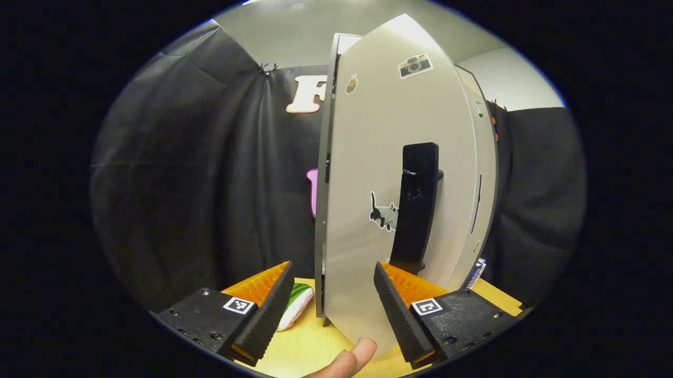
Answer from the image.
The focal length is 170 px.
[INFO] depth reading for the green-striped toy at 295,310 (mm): 380
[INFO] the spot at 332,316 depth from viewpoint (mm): 314
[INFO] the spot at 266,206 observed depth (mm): 851
